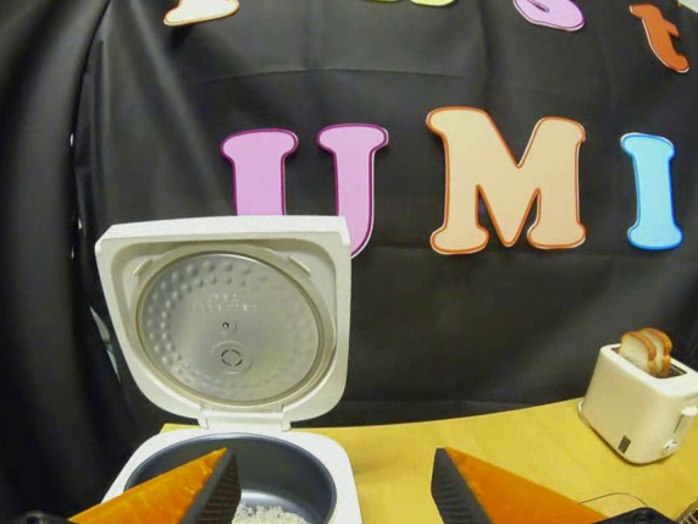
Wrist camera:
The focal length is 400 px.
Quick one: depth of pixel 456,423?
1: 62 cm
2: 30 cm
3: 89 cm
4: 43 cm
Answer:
1
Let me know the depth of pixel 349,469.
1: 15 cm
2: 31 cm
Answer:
2
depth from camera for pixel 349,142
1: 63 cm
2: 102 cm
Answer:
1
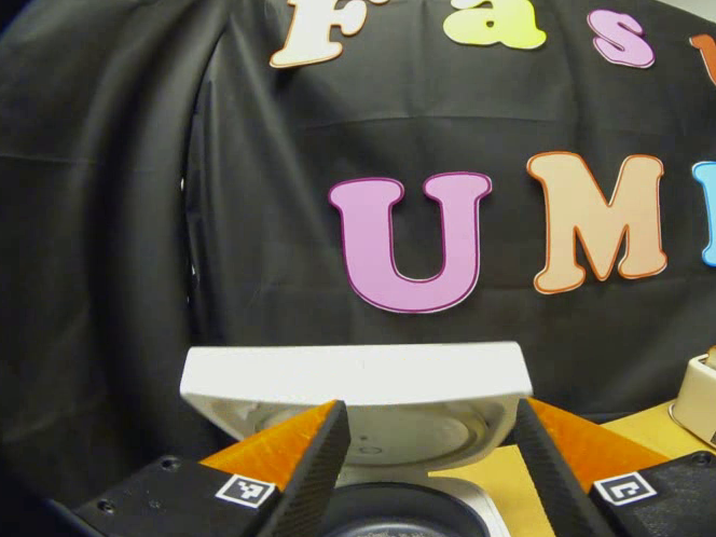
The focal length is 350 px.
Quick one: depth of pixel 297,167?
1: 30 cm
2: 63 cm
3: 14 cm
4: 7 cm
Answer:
2
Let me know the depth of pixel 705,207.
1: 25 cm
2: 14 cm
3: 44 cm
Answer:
3
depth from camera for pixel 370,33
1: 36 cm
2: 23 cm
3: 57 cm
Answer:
3
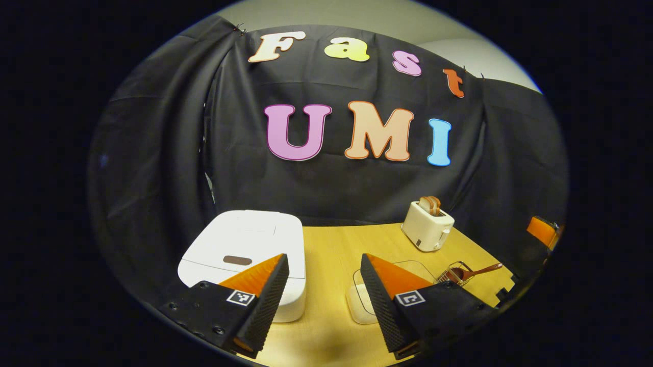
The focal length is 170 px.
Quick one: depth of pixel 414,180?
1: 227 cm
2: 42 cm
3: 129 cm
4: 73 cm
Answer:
4
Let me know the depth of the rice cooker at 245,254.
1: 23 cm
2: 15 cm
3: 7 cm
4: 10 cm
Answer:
1
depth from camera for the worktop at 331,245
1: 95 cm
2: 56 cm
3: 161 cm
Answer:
2
